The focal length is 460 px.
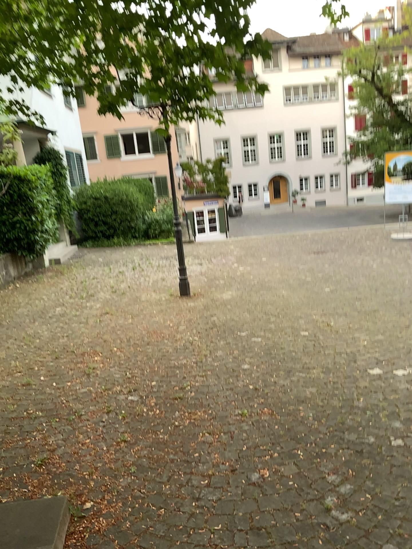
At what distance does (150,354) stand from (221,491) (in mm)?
2378

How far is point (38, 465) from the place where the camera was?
281 cm

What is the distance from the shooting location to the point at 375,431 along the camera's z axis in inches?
111

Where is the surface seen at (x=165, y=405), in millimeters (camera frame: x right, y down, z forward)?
(-315, 1004, 3465)

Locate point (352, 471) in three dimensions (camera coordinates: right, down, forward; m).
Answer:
(0.78, 1.07, 2.45)

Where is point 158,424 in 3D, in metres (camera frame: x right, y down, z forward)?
(-0.33, 1.05, 3.17)

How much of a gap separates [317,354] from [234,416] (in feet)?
4.51

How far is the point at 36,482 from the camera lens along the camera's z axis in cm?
264

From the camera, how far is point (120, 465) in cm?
271

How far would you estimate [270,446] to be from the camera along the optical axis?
2.77 meters

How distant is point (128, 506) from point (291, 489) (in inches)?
33.1

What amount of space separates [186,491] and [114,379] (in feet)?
5.91

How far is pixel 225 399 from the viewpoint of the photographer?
3.49 meters

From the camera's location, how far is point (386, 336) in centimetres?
455

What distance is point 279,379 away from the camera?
3754 millimetres

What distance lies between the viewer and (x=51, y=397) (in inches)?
150
